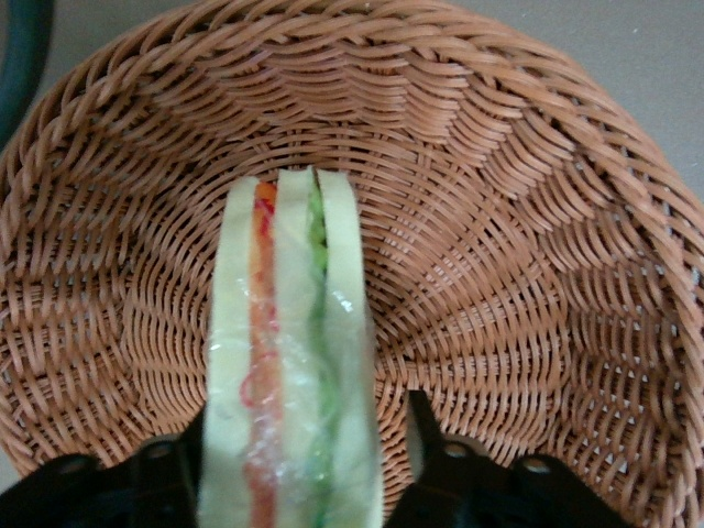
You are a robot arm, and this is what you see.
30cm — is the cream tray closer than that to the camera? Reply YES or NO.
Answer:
not found
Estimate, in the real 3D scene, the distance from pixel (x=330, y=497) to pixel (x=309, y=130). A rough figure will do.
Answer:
13cm
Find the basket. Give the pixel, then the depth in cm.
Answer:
(x=528, y=276), 18cm
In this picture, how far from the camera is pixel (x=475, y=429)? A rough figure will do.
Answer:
20cm
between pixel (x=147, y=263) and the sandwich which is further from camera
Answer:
pixel (x=147, y=263)
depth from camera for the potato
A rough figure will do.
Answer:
no potato in this image
